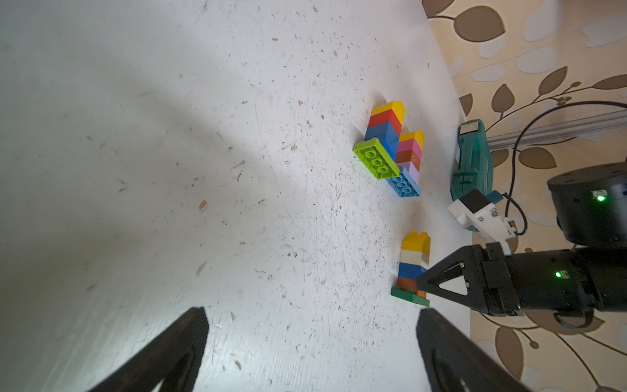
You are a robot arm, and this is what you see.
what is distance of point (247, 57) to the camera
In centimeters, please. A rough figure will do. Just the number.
18
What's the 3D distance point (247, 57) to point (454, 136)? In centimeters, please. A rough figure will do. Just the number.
61
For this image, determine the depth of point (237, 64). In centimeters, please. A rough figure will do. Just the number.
17
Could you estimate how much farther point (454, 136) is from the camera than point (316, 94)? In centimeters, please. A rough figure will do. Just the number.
36
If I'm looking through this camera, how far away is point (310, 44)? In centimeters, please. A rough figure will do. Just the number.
23
